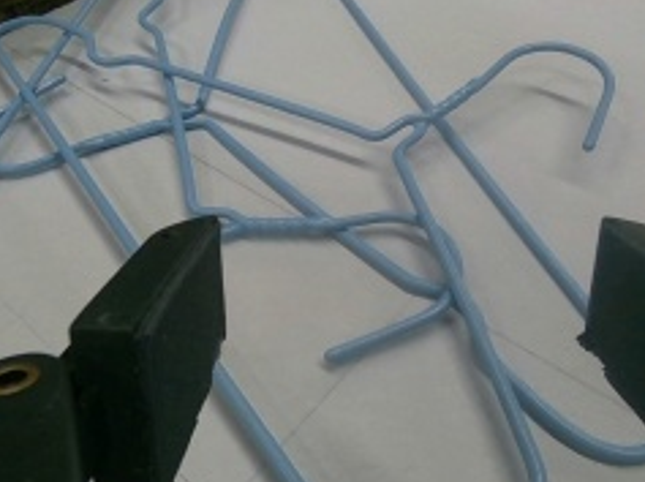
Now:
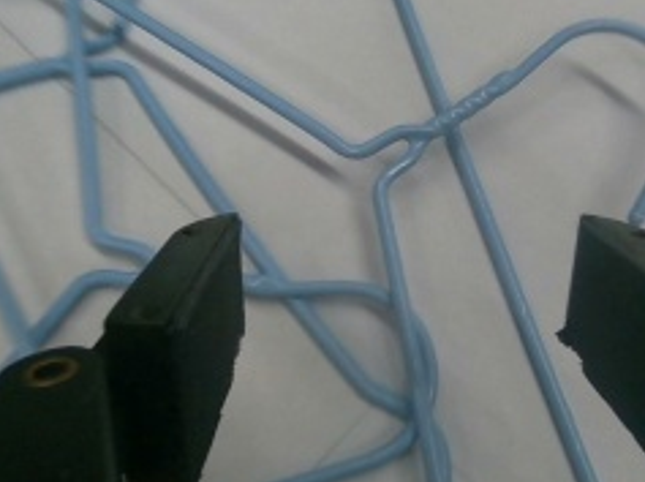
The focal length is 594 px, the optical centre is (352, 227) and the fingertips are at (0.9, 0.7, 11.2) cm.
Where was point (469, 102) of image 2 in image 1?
[452, 98]
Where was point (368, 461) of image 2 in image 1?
[419, 320]
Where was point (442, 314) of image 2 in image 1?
[460, 233]
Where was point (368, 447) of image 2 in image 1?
[417, 312]
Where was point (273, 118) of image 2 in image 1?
[313, 132]
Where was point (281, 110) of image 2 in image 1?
[318, 118]
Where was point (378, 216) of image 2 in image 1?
[399, 170]
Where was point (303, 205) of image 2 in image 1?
[342, 179]
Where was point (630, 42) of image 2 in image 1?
[559, 56]
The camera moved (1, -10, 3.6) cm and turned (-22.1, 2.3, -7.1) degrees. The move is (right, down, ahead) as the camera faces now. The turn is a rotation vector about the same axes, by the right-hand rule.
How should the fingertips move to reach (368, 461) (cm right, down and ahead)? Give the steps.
Same point in image 1: (419, 320)
Lens distortion: small
Without the rotation = (419, 320) rotated by (22.1, -2.3, 7.1) degrees = (398, 95)
Parallax in y = 95 - 461 = -366 px
Pixels from centre = 95 - 227 = -132 px
Depth = (focal length × move down - pixels from centre × move ahead) / parallax = (594 × (-10) - (-132) × 3.6) / (-366) = (-5940 - (-475.2)) / (-366) = -5464.8 / (-366) = 14.9 cm
Right of the camera = (x - centre x) × depth / focal length = (368 - 352) × 14.9 / 594 = 0.4 cm
Down from the camera = (y - centre y) × depth / focal length = (461 - 227) × 14.9 / 594 = 5.9 cm
Offset = (right, down, depth) - fingertips = (0.4, 5.9, 14.9) - (0.9, 0.7, 11.2) = (-0.5, 5.2, 3.7) cm
Between the fingers? no
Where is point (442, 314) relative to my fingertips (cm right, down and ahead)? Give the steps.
Same point in image 1: (460, 233)
Lens distortion: small
Without the rotation = (460, 233) rotated by (22.1, -2.3, 7.1) degrees = (455, 7)
Parallax in y = 7 - 314 = -307 px
Pixels from centre = 7 - 227 = -220 px
Depth = (focal length × move down - pixels from centre × move ahead) / parallax = (594 × (-10) - (-220) × 3.6) / (-307) = (-5940 - (-792)) / (-307) = -5148 / (-307) = 16.8 cm
Right of the camera = (x - centre x) × depth / focal length = (442 - 352) × 16.8 / 594 = 2.5 cm
Down from the camera = (y - centre y) × depth / focal length = (314 - 227) × 16.8 / 594 = 2.5 cm
Offset = (right, down, depth) - fingertips = (2.5, 2.5, 16.8) - (0.9, 0.7, 11.2) = (1.6, 1.8, 5.6) cm
Between the fingers? no
